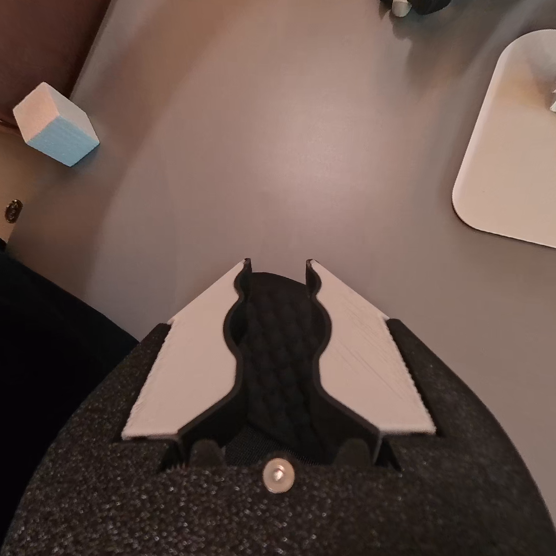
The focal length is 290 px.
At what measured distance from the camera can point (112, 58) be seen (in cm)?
36.4

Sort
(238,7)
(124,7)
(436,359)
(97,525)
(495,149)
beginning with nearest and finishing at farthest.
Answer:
(97,525) < (436,359) < (495,149) < (238,7) < (124,7)

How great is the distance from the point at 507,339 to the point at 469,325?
0.088 ft

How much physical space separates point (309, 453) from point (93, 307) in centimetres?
27.2

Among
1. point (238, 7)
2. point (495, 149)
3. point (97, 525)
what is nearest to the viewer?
point (97, 525)

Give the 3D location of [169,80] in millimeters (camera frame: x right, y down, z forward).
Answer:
(-122, -221, 336)

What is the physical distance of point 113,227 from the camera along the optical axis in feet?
1.071

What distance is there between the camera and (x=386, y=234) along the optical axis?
24.7 centimetres

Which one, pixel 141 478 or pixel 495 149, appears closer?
pixel 141 478

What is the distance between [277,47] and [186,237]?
21.5cm

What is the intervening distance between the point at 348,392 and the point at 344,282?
18.6 cm

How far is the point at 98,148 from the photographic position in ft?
1.147

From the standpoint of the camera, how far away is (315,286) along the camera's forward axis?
0.394ft

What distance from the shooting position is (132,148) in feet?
1.102

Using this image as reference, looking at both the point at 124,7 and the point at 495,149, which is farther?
the point at 124,7

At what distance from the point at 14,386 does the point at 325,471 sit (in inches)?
10.29

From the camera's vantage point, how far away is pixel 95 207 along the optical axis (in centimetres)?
33.8

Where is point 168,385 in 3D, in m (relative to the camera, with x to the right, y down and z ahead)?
(-0.028, 0.028, 0.072)

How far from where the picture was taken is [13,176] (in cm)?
43.4

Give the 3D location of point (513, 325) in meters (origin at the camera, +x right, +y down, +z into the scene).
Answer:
(0.177, 0.037, 0.211)

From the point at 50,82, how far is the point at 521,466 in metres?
0.543

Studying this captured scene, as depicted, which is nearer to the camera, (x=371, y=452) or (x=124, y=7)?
(x=371, y=452)

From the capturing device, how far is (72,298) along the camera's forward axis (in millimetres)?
302
